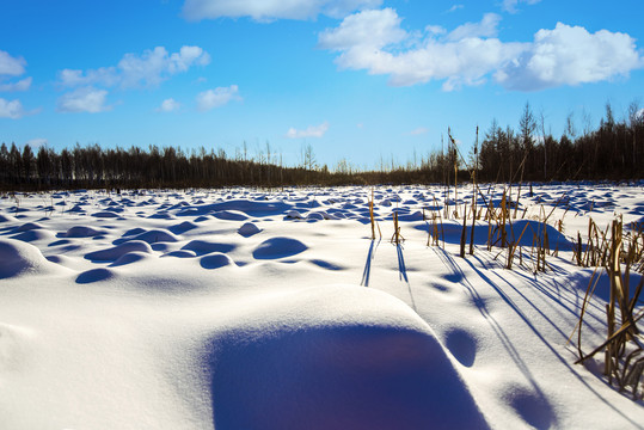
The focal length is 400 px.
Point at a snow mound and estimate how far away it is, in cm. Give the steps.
Pixel: (118, 251)
Edges: (86, 258), (148, 244)
Span in pixels = √((148 - 86)² + (258 - 244)²) = 64 px
Actual span ≈ 65.0 cm
Depth = focal length · actual span / span in pixels = 400 · 65.0 / 64 = 406.2 cm
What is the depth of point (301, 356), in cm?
179.8
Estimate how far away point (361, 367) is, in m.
1.768
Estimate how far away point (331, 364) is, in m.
1.766
